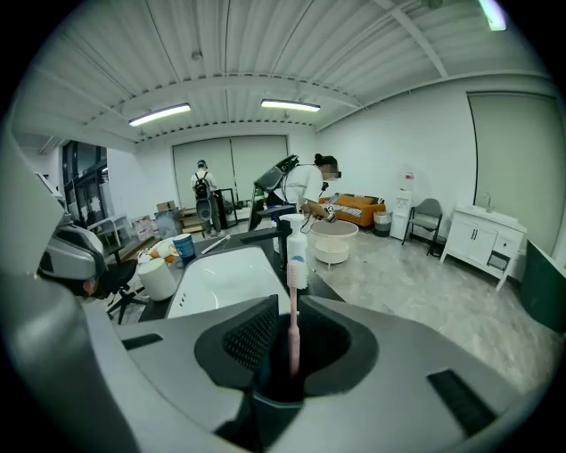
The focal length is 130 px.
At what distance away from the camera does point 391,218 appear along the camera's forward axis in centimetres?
210.0

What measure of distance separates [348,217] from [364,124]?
7.403 ft

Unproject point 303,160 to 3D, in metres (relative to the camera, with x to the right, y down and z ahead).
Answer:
(0.670, -2.172, 4.186)

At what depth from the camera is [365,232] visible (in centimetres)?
248.7

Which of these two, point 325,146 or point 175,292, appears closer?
point 175,292

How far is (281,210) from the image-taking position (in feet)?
1.128

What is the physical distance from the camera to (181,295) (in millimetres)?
314

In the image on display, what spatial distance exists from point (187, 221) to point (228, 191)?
59.07 inches

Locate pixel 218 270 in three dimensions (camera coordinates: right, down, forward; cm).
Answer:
(-25.8, 17.5, 49.5)

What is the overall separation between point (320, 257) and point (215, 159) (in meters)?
3.924

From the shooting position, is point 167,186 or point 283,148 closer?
point 167,186

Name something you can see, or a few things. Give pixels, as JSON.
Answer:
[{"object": "pink toothbrush", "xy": [291, 302]}]

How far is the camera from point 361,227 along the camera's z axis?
2.745m

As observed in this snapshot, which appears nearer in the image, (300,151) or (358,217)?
(358,217)

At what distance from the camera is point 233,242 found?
0.631m

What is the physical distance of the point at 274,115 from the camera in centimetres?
311.4

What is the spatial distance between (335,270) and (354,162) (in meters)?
2.875

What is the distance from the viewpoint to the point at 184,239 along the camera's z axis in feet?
1.459
